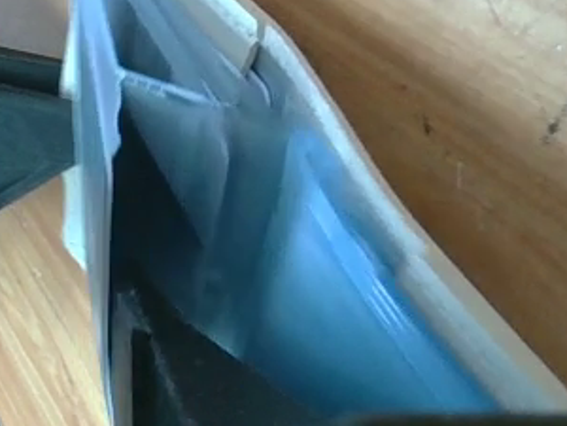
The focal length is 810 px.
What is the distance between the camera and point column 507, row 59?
10.5 centimeters

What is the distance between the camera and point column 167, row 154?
13.3 centimeters

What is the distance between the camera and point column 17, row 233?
25.8 centimeters

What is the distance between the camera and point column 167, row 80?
13.3 centimeters

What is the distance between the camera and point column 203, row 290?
13.8 centimeters

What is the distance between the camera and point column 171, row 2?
13.5 centimeters

